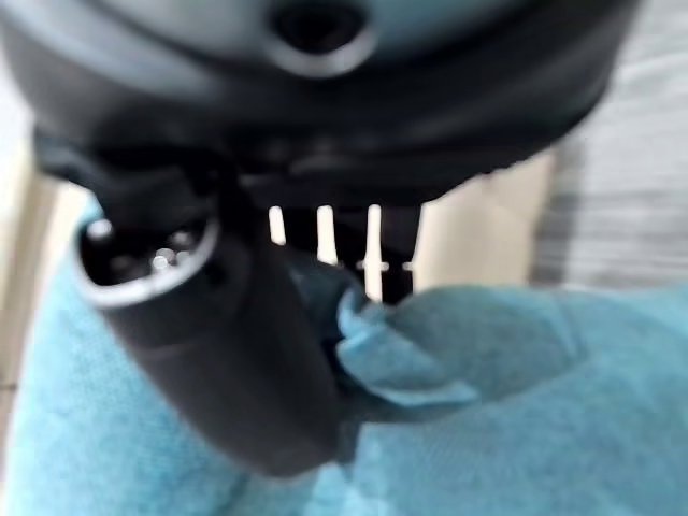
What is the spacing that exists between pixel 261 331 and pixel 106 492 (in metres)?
0.07

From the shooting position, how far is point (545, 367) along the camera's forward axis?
101 millimetres

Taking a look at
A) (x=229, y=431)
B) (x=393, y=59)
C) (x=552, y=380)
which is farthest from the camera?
(x=552, y=380)

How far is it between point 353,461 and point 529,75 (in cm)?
10.0

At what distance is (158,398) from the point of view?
0.283 ft

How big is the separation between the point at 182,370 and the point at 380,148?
54 millimetres

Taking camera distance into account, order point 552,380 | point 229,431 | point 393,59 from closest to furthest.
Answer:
point 393,59 < point 229,431 < point 552,380

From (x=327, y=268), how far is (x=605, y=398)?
0.09 m

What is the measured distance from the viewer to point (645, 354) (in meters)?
0.10

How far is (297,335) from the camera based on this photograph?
2.74 inches

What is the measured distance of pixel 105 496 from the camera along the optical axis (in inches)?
3.45

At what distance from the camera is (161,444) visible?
0.09 metres

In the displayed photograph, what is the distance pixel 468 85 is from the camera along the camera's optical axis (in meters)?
0.05

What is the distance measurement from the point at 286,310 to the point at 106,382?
63 millimetres

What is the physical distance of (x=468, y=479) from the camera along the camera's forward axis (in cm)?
9.2

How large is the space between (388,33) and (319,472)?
10.6cm

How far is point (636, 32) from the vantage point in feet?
1.49

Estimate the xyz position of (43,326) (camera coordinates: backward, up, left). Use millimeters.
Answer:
(-93, -17, 86)

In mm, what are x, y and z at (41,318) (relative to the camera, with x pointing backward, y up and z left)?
(-95, -15, 88)

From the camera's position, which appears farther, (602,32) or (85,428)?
(85,428)

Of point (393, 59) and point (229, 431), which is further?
point (229, 431)

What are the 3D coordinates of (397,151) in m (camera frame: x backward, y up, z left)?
(-0.054, 0.020, -0.009)

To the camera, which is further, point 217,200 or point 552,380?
point 552,380
